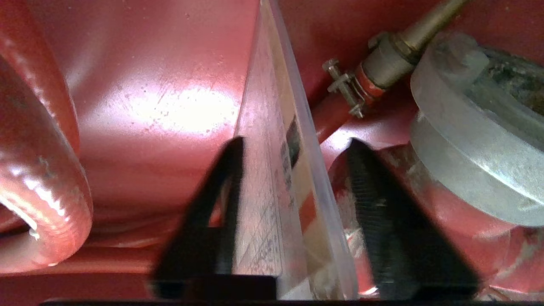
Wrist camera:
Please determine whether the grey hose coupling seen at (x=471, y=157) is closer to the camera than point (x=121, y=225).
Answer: yes
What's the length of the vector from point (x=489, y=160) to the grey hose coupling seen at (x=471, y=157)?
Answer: Somewhere around 0.6 centimeters.
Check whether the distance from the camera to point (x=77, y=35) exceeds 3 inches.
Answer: yes
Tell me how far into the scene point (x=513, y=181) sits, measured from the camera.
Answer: Estimated at 9.7 centimeters.
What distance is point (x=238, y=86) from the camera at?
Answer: That's 18.8 centimeters.
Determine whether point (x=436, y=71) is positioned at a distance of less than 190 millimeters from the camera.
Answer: yes
